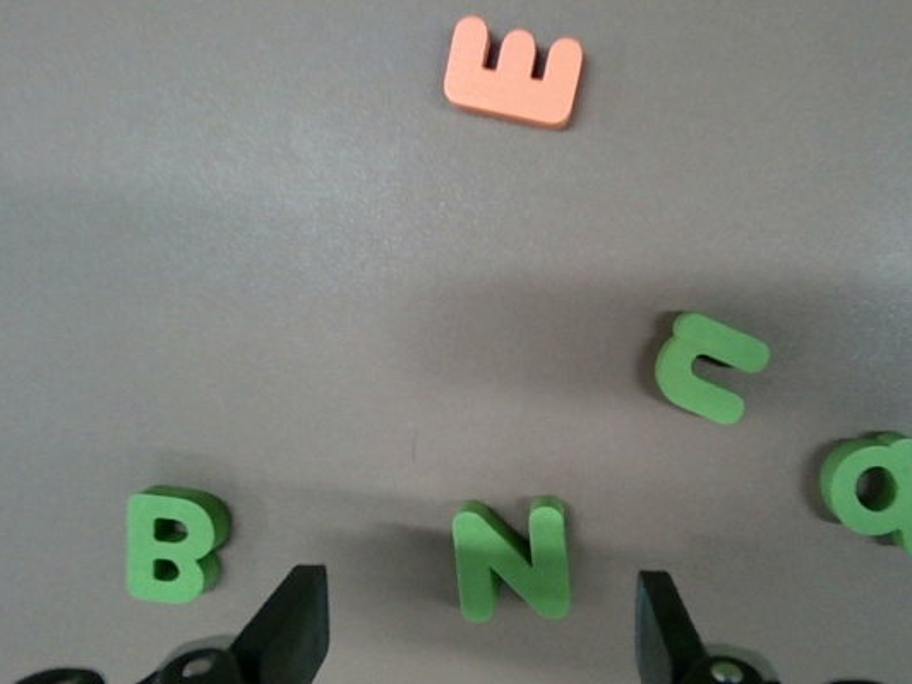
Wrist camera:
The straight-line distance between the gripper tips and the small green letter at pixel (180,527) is 9 cm.
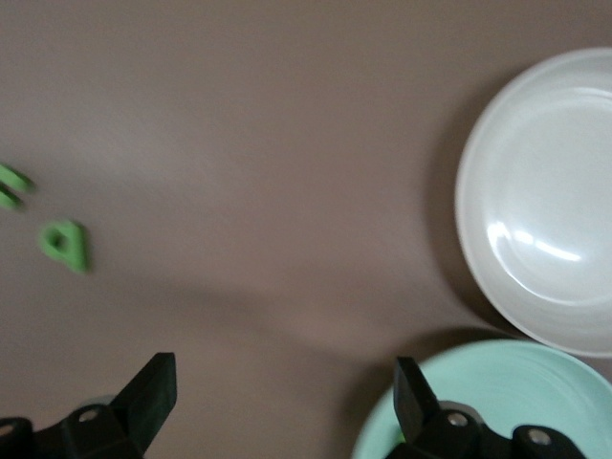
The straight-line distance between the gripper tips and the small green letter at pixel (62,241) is 18 cm.
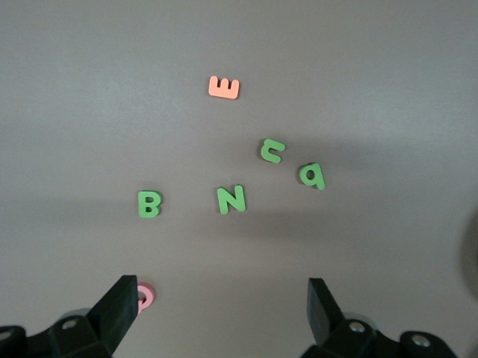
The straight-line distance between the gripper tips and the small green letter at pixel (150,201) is 20 cm.
